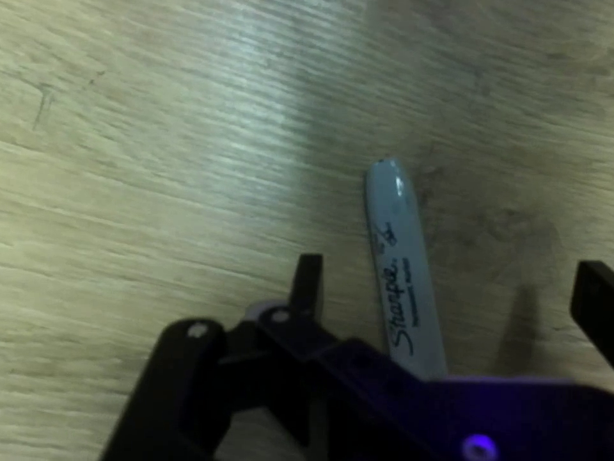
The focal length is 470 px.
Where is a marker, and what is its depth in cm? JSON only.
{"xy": [402, 269], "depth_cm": 17.9}
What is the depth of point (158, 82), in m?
0.18
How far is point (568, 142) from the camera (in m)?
0.20
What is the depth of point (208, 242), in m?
0.18
